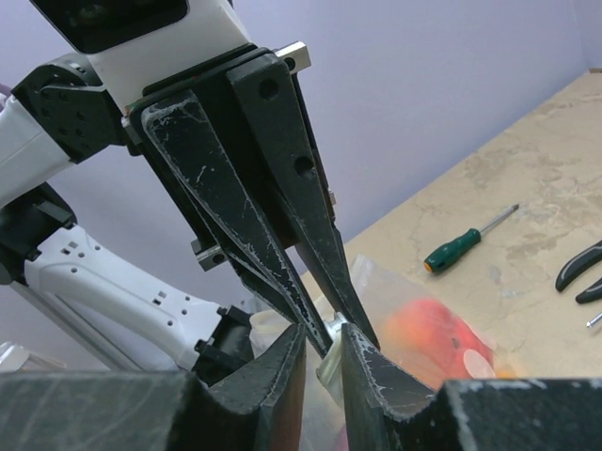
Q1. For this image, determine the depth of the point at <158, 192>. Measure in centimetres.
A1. Around 67.4cm

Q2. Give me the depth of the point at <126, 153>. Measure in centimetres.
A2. Around 64.6cm

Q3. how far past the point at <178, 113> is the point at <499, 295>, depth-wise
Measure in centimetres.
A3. Around 31.2cm

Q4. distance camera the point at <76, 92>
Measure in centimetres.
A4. Around 24.9cm

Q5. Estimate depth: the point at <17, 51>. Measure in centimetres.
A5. Around 57.2cm

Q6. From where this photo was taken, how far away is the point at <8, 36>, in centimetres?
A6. Around 56.5cm

